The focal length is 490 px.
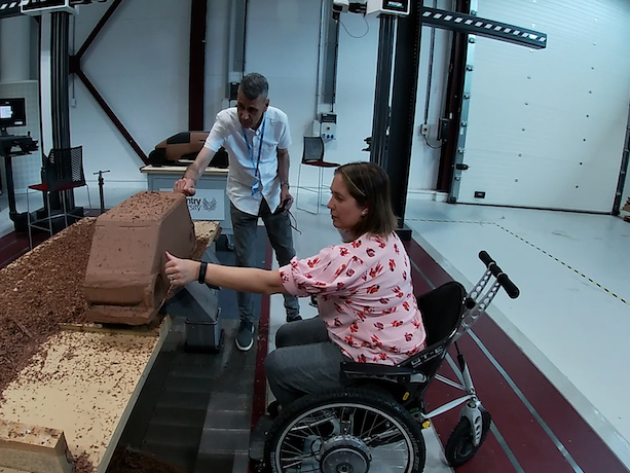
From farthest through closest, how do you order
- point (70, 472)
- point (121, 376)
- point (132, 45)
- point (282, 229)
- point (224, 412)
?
1. point (132, 45)
2. point (282, 229)
3. point (224, 412)
4. point (121, 376)
5. point (70, 472)

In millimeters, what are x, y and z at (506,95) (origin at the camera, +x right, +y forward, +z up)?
(2653, 6765, 1961)

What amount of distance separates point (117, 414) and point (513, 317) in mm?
2897

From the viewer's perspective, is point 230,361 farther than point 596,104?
No

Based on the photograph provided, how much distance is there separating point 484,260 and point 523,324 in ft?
5.33

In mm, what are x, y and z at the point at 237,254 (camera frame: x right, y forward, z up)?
(-434, 2731, -101)

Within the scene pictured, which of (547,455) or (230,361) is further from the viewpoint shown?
(230,361)

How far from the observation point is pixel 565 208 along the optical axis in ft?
23.4

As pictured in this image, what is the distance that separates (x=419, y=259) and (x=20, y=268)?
10.9ft

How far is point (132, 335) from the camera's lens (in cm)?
166

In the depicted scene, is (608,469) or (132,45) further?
(132,45)

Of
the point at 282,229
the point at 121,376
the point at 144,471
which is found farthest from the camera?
the point at 282,229

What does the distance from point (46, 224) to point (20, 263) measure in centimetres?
305

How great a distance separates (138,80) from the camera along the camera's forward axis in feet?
22.5

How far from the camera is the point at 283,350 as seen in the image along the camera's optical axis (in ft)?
5.59

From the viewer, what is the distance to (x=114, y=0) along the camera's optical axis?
657 centimetres

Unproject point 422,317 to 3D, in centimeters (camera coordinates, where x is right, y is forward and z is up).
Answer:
(42, 190, -32)

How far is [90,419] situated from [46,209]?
441 cm

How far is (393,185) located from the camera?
16.5 feet

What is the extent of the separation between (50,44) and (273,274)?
4.43 m

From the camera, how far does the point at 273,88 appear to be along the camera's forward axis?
6898 mm

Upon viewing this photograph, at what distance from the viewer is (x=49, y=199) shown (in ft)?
16.1

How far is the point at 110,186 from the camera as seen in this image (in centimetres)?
711
